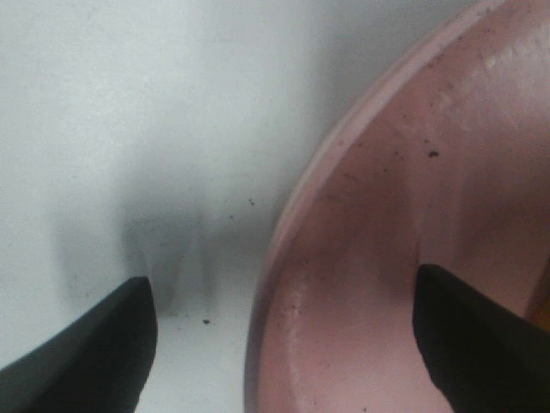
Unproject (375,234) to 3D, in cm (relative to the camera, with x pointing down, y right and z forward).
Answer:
(1.2, 2.8, 11.9)

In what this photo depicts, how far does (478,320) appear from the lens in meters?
0.09

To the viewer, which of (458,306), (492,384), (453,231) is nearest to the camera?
(492,384)

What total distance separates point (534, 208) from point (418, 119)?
45 mm

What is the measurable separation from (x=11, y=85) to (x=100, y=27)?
0.98 inches

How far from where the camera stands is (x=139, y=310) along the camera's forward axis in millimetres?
115

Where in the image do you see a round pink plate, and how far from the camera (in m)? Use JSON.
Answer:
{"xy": [412, 215], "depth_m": 0.119}

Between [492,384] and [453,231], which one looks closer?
[492,384]

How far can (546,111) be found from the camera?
11.5 centimetres

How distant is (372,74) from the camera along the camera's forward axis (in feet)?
0.36

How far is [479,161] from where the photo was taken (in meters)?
0.12

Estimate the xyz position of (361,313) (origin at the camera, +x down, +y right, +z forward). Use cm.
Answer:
(3.6, 2.5, 12.6)

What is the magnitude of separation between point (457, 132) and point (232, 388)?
10.1 cm

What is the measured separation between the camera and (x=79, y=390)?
0.265ft

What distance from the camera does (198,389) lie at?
134 millimetres

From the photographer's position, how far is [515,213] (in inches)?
4.83

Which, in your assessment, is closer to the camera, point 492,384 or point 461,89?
point 492,384

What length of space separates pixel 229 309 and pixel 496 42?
101mm
